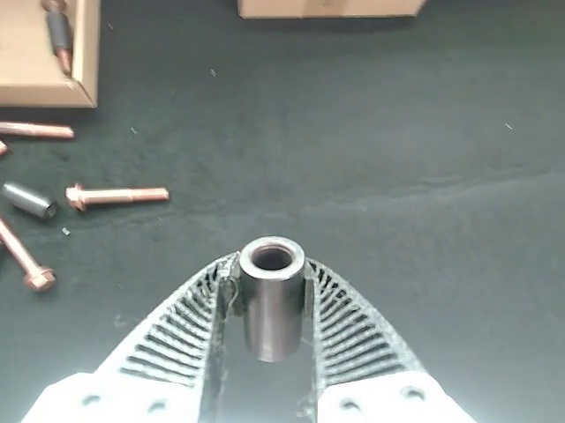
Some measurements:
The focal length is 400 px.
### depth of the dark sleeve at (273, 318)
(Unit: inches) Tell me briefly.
It's 5.1 inches away.

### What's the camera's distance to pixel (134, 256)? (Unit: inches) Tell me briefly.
Close to 12.7 inches.

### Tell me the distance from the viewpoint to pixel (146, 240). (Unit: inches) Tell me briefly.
The depth is 12.9 inches.

